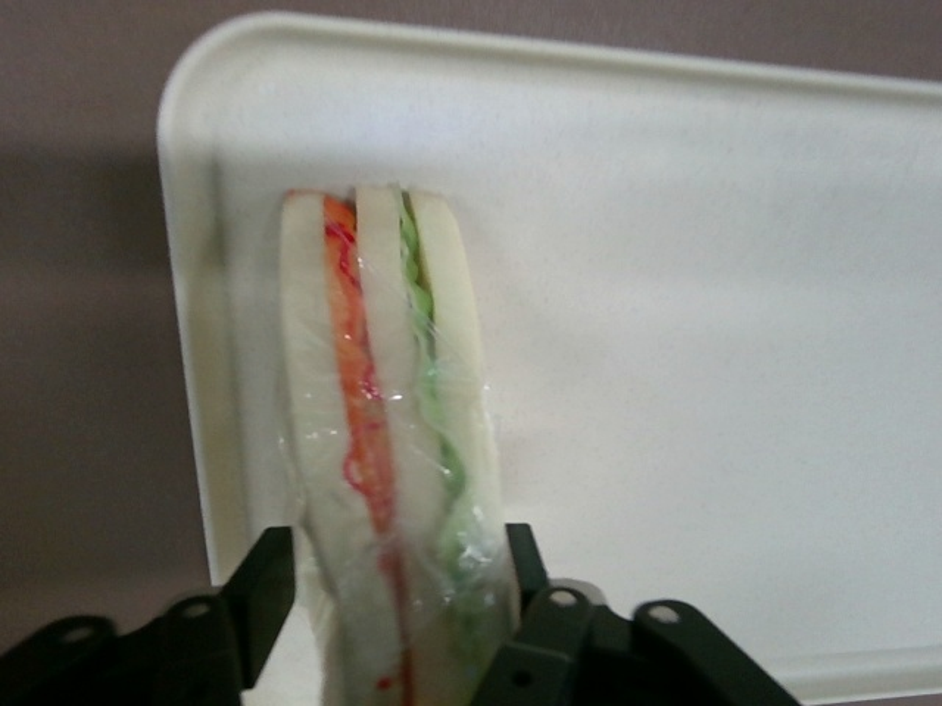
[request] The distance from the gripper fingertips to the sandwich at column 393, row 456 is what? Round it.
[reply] about 2 in
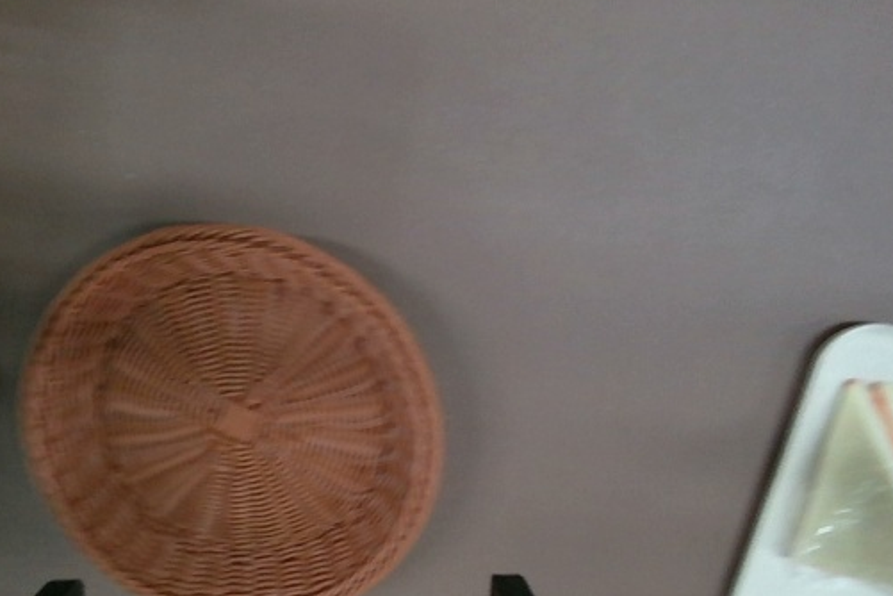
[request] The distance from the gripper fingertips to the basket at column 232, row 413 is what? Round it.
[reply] about 14 in
